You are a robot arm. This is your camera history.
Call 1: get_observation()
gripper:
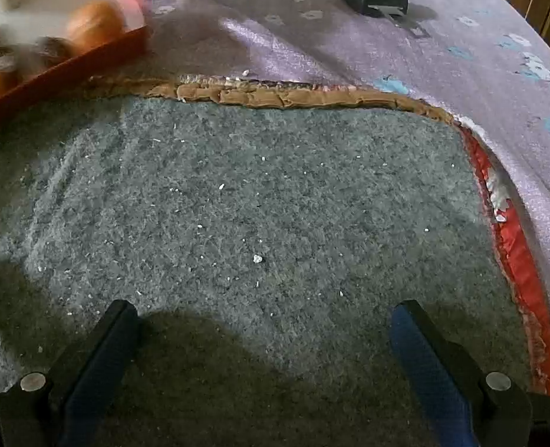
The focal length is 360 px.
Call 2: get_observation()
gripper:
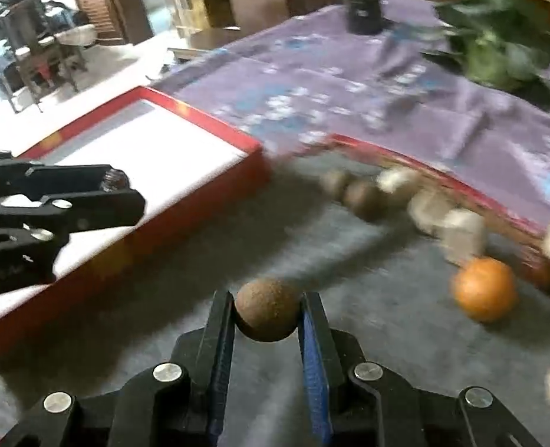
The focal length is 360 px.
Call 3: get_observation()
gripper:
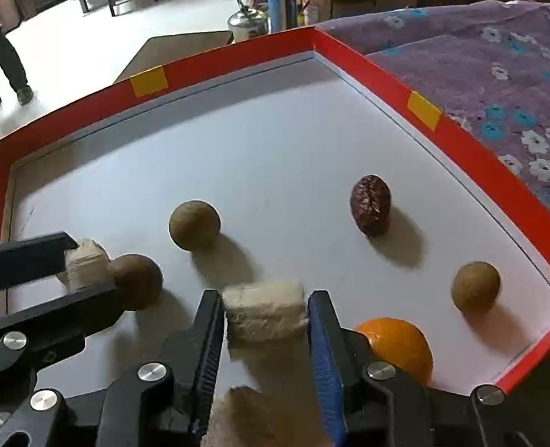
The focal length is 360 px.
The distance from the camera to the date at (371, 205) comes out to 15.7 cm.
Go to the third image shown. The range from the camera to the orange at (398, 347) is 10.5 cm.
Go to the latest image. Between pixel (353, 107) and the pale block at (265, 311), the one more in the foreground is the pale block at (265, 311).
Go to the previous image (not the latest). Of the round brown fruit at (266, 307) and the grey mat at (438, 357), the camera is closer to the round brown fruit.
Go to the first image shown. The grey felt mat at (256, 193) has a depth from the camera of 14.7 cm.
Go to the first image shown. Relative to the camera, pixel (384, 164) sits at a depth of 15.6 cm.
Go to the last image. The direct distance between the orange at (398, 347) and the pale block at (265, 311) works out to 4.4 cm.
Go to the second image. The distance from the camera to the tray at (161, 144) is 34.0 cm.
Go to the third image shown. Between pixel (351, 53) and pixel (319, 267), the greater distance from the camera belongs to pixel (351, 53).
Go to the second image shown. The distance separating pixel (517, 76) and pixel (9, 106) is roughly 416.3 cm.
